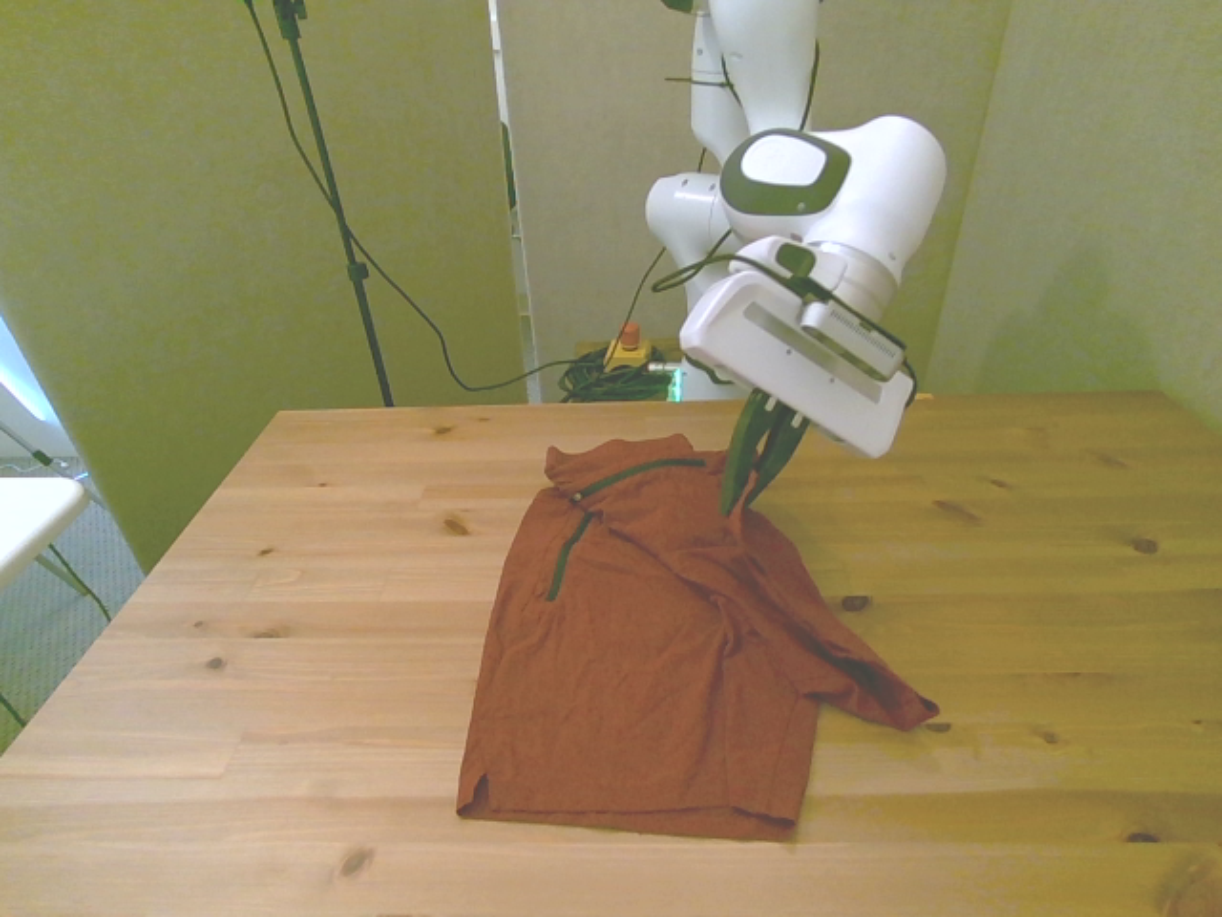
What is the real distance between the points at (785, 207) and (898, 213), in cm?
8.5
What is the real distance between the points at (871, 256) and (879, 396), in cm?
11.2
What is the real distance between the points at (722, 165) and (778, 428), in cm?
23.2
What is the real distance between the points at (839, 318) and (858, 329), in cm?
1.9
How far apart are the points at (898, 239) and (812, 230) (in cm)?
6.6
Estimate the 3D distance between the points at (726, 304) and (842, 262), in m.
0.096
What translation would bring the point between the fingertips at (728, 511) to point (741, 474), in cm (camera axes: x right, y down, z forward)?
0.9, -2.9, -1.1
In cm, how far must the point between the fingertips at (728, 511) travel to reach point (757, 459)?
4.7
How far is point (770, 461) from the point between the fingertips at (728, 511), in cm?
5.1
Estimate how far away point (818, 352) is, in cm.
59.1
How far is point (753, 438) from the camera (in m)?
0.584
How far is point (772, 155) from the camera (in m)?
0.603
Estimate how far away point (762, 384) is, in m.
0.578
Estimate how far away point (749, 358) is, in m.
0.572
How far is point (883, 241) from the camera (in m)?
0.573
